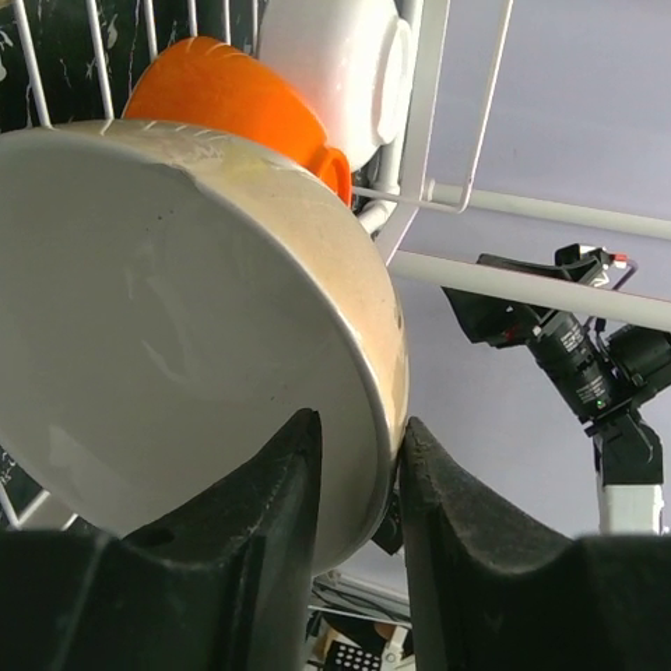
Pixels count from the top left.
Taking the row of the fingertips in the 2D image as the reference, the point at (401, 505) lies below it.
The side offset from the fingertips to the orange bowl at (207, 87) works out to 5.1 cm to the left.
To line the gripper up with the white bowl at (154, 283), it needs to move 4.9 cm to the left.
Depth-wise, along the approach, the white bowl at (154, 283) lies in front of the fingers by 2.3 cm.
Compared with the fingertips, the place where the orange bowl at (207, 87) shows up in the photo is higher.
